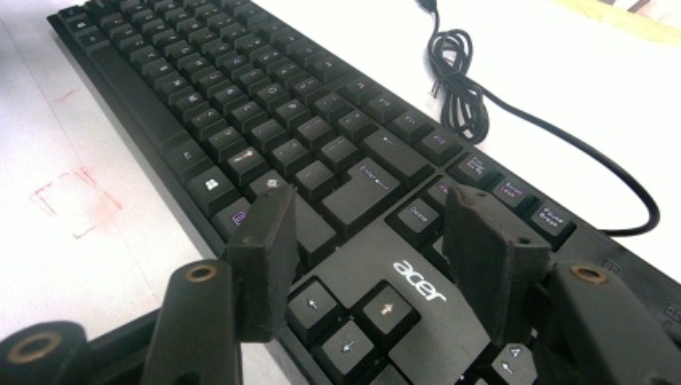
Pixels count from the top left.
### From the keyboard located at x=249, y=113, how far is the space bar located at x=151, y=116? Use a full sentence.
The actual distance between the keyboard located at x=249, y=113 and the space bar located at x=151, y=116 is close to 2.1 inches.

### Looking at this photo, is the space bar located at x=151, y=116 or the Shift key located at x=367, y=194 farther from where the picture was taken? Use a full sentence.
Between the space bar located at x=151, y=116 and the Shift key located at x=367, y=194, the one lying at greater depth is the space bar.

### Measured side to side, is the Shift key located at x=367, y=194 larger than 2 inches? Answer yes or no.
no

